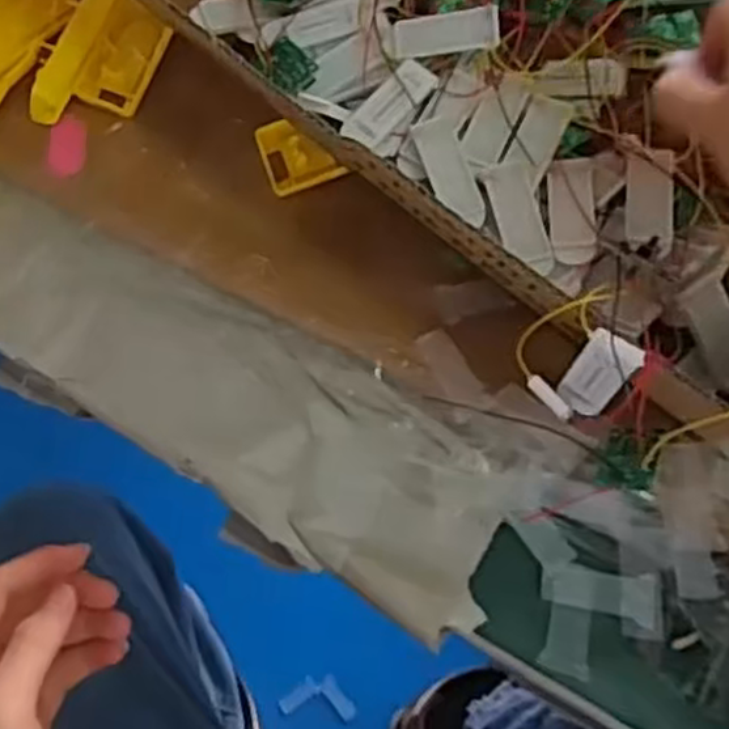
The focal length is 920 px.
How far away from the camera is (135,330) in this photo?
501 mm

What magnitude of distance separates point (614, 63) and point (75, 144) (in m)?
0.31

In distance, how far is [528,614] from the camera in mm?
476

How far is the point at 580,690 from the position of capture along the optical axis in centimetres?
47.0

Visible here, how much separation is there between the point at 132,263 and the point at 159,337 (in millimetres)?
48

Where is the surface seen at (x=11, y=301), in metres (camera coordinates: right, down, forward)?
(-0.200, -0.034, 0.498)

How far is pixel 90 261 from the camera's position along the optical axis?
0.51 meters

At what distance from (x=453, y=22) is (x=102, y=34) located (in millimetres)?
221

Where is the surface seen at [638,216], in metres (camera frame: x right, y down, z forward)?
(0.126, -0.073, 0.460)

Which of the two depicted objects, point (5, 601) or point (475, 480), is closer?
point (5, 601)

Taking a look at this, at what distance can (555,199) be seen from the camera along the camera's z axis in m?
0.46

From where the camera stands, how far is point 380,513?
0.48 metres

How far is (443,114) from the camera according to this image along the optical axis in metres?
0.46

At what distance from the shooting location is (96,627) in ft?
1.46

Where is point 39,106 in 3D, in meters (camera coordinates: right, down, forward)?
(-0.195, -0.154, 0.516)

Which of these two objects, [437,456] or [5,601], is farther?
[437,456]

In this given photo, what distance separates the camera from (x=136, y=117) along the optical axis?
0.54 meters

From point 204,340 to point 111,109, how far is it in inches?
6.39

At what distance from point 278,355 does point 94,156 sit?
0.17 meters
